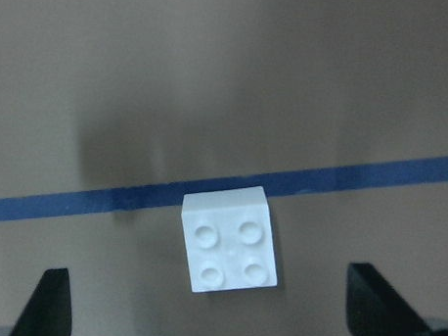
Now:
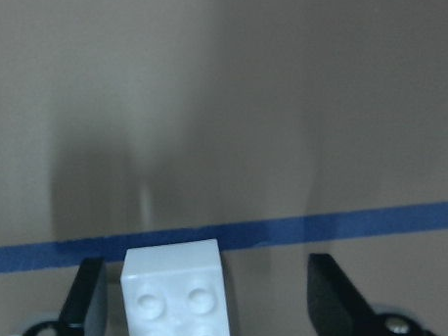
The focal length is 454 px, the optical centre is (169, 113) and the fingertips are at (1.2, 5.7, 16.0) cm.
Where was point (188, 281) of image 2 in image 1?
[239, 216]
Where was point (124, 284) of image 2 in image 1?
[184, 218]
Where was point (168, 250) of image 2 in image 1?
[221, 194]
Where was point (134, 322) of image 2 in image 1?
[192, 251]
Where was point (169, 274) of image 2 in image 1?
[223, 211]
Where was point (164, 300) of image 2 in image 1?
[218, 232]
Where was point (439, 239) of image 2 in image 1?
out of view
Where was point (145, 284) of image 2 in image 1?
[202, 218]
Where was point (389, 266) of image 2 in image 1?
[422, 214]
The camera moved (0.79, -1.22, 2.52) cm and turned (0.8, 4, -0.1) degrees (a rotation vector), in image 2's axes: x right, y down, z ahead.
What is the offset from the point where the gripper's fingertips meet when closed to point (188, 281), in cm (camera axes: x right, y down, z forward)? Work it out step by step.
Same point in image 1: (239, 216)
Lens distortion: small
Without the rotation = (239, 216) rotated by (-0.8, -4, 0.1) degrees = (207, 222)
Disparity in y = 222 - 281 = -59 px
Pixels from centre = 222 - 113 = 109 px
Depth = (focal length × move down - pixels from centre × move ahead) / disparity = (454 × (-1.22) - 109 × 2.52) / (-59) = (-553.88 - 274.68) / (-59) = -828.56 / (-59) = 14.0 cm
Right of the camera = (x - centre x) × depth / focal length = (188 - 169) × 14.0 / 454 = 0.6 cm
Down from the camera = (y - centre y) × depth / focal length = (281 - 113) × 14.0 / 454 = 5.2 cm
Offset = (right, down, depth) - fingertips = (0.6, 5.2, 14.0) - (1.2, 5.7, 16.0) = (-0.6, -0.5, -2.0) cm
Would closing now pinch that exact spot? yes
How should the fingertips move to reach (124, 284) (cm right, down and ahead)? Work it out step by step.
Same point in image 1: (184, 218)
Lens distortion: small
Without the rotation = (184, 218) rotated by (-0.8, -4, 0.1) degrees = (152, 225)
Disparity in y = 225 - 284 = -59 px
Pixels from centre = 225 - 113 = 112 px
Depth = (focal length × move down - pixels from centre × move ahead) / disparity = (454 × (-1.22) - 112 × 2.52) / (-59) = (-553.88 - 282.24) / (-59) = -836.12 / (-59) = 14.2 cm
Right of the camera = (x - centre x) × depth / focal length = (124 - 169) × 14.2 / 454 = -1.4 cm
Down from the camera = (y - centre y) × depth / focal length = (284 - 113) × 14.2 / 454 = 5.3 cm
Offset = (right, down, depth) - fingertips = (-1.4, 5.3, 14.2) - (1.2, 5.7, 16.0) = (-2.6, -0.4, -1.8) cm
Would closing now pinch that exact spot? maybe
